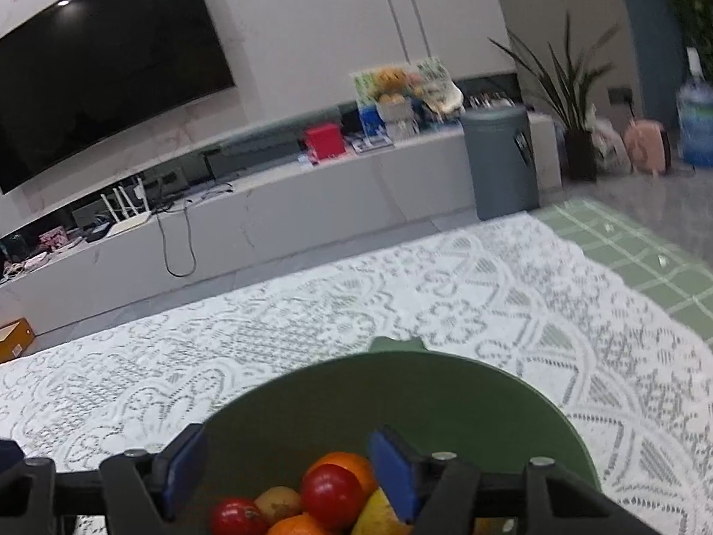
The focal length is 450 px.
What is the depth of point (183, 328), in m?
0.53
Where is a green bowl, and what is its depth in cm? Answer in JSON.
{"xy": [469, 409], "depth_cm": 20.8}
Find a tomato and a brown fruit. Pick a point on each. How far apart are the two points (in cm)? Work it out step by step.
Tomato: pixel (332, 495), depth ≈ 19.7 cm
Brown fruit: pixel (279, 504), depth ≈ 22.7 cm
Offset across the image ≈ 3.0 cm
Depth offset = 22.7 − 19.7 = 3.0 cm
Distance = √(offset across the image² + depth offset²) = √(3.0² + 3.0²) = 4.2 cm
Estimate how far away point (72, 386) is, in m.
0.50
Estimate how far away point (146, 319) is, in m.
0.59
